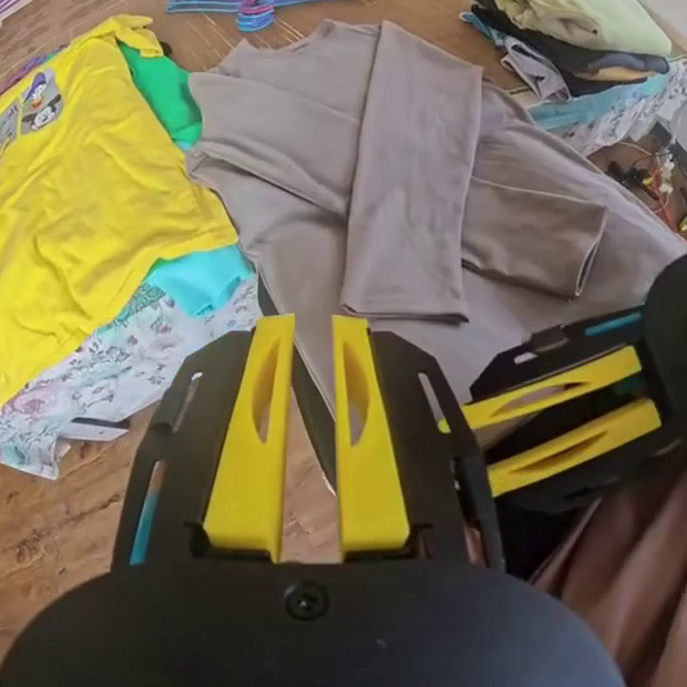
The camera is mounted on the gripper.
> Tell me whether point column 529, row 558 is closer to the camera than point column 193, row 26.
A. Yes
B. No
A
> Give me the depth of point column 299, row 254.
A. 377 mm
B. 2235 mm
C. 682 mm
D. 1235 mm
A
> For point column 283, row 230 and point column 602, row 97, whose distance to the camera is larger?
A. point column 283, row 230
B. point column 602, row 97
B
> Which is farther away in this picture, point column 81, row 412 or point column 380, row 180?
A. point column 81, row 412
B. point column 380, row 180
A
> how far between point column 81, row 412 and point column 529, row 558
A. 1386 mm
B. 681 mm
B
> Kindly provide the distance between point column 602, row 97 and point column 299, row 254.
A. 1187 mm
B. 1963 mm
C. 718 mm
C
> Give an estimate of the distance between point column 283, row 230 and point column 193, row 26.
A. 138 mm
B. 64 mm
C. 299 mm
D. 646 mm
D
